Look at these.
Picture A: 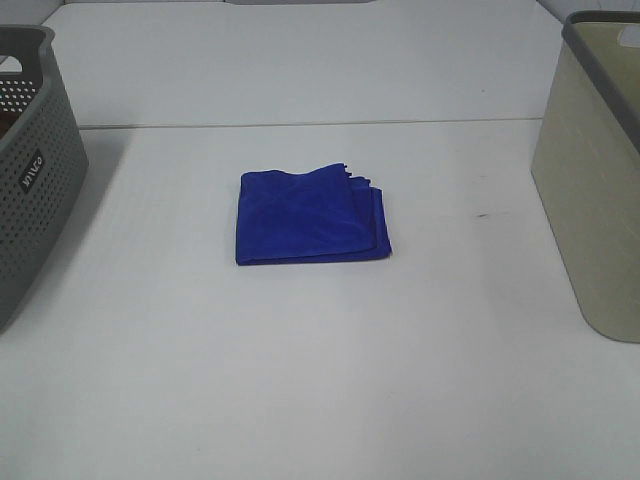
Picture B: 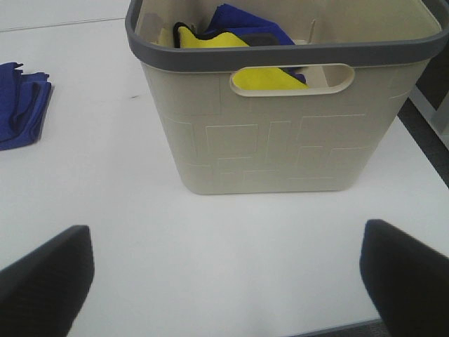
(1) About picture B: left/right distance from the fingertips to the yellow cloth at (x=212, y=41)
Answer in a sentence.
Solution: My estimate is 0.3 in left.
